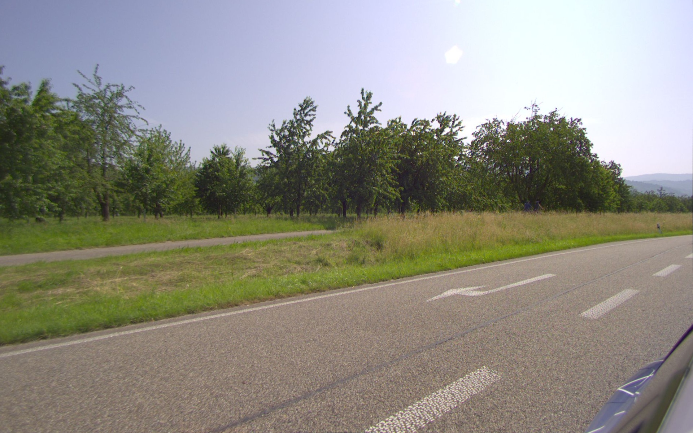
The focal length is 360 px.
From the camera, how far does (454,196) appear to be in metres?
36.6

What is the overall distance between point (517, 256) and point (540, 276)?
4.19 meters

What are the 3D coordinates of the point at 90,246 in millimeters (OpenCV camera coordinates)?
(-8420, 1093, 11975)

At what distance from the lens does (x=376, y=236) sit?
1354 centimetres

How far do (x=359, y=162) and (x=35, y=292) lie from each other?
18984 millimetres

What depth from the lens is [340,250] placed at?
1202 cm

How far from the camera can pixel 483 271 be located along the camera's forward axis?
9.50 m

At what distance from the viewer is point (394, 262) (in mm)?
10762

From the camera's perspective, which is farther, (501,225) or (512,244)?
(501,225)

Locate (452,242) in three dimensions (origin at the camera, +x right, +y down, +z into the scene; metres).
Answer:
(4.28, 1.12, 13.92)

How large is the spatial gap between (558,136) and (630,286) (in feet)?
97.7

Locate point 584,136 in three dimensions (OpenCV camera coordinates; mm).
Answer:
(23722, -7091, 35068)

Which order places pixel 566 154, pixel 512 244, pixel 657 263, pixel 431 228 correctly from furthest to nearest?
pixel 566 154, pixel 512 244, pixel 431 228, pixel 657 263

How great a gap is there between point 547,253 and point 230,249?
1150 cm

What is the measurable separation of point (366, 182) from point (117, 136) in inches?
709

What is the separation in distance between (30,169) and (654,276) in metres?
20.3

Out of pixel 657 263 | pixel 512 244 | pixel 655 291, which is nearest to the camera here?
pixel 655 291

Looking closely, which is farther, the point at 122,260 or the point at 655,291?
the point at 122,260

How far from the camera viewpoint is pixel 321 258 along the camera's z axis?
420 inches

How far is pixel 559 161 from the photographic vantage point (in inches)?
1447

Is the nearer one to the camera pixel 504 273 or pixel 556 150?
pixel 504 273

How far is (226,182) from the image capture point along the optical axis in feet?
81.2

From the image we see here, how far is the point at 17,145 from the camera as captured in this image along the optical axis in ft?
45.7
